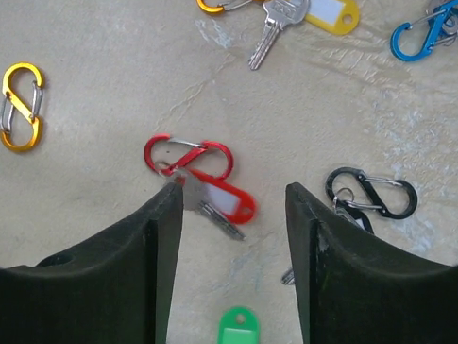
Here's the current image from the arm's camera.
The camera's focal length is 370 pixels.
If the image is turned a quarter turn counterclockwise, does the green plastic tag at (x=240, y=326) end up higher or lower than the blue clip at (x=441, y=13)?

lower

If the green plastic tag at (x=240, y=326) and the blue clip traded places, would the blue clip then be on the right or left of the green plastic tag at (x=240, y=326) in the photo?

left

